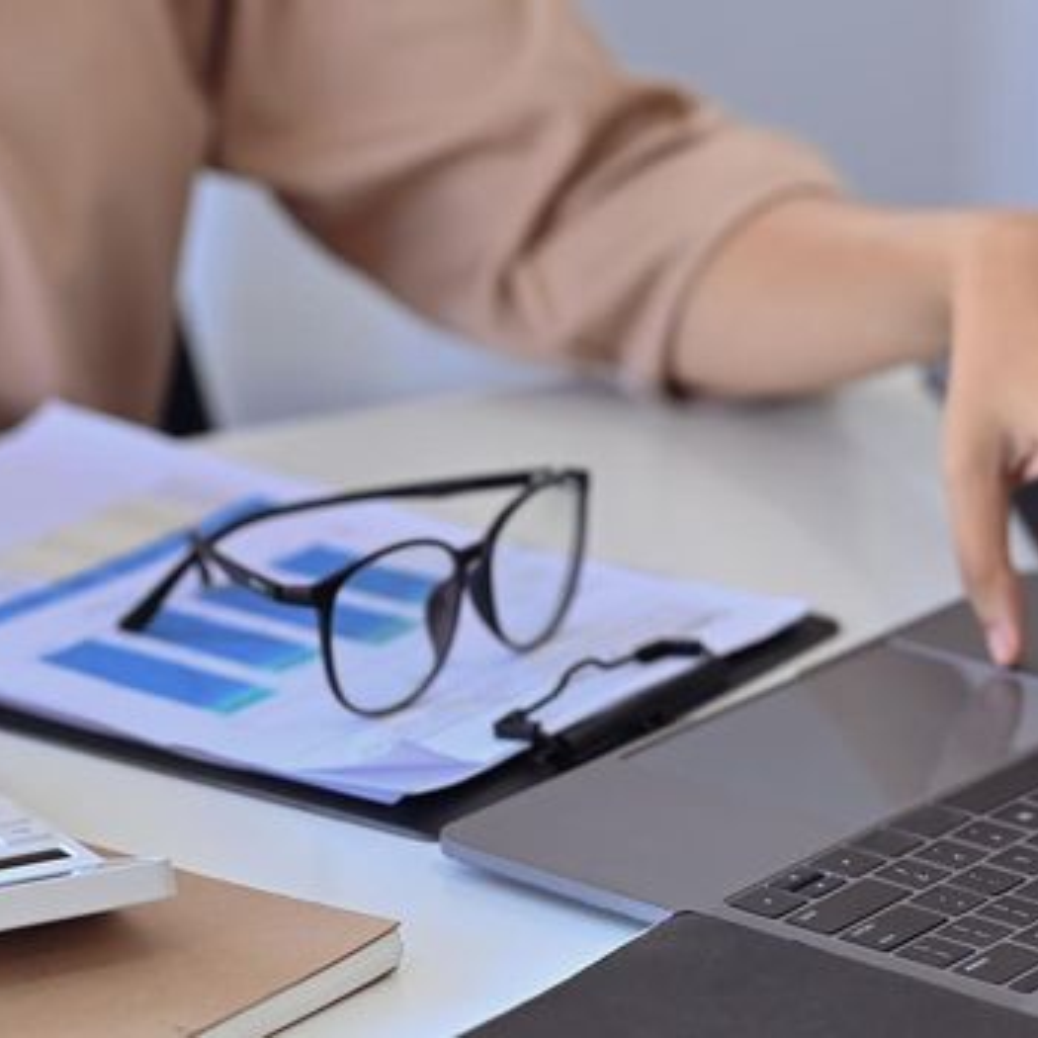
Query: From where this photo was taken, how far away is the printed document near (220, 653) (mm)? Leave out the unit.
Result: 1607
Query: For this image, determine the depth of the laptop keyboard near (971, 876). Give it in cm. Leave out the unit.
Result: 142.1
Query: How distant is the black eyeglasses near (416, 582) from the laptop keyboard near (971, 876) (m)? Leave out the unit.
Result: 0.301
